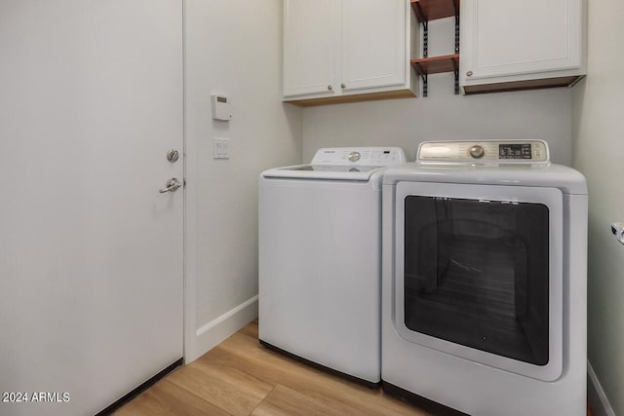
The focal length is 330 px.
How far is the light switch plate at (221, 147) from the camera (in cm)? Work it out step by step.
Edges: (221, 137), (221, 159)
Real size ≈ 12.0 cm
Size in the image = 159 - 137 = 22 px
Depth = focal length · real size / size in the image = 330 · 12.0 / 22 = 180.0 cm
